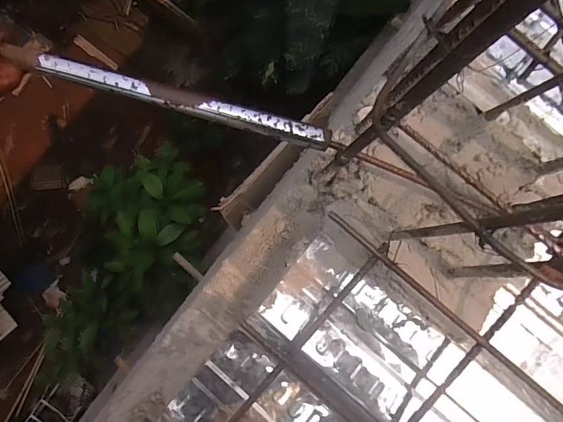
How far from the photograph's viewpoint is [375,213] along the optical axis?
51.0 centimetres

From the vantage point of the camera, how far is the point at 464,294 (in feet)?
1.72

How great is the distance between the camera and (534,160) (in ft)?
1.72

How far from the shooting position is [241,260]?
52.3 cm

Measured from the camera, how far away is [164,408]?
1.584 feet

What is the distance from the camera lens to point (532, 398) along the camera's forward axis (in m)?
0.52

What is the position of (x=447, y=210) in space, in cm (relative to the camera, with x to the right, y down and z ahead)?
(19.9, 0.0, 53.0)

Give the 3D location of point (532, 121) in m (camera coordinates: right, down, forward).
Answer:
(0.299, -0.109, 0.541)

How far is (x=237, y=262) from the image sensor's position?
1.710 ft

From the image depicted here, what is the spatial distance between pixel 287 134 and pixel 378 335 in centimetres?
26.1

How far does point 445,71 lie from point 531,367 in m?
0.48

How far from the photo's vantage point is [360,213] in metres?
0.51

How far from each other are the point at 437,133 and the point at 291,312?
0.29 metres

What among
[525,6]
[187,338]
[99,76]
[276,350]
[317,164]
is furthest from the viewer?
[317,164]

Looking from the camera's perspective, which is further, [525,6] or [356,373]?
[356,373]

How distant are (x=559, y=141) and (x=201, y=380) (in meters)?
0.53

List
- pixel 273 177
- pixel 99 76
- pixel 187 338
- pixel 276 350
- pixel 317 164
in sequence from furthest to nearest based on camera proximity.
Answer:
pixel 273 177 > pixel 317 164 > pixel 187 338 > pixel 276 350 > pixel 99 76

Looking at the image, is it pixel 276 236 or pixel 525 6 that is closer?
pixel 525 6

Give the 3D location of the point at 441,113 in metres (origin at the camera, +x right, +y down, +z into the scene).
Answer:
(0.196, -0.122, 0.538)

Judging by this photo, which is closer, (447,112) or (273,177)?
(447,112)

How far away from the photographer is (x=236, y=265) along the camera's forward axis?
0.52 metres

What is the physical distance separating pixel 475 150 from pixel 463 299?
18.2 cm

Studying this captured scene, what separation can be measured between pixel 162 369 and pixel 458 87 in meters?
0.51
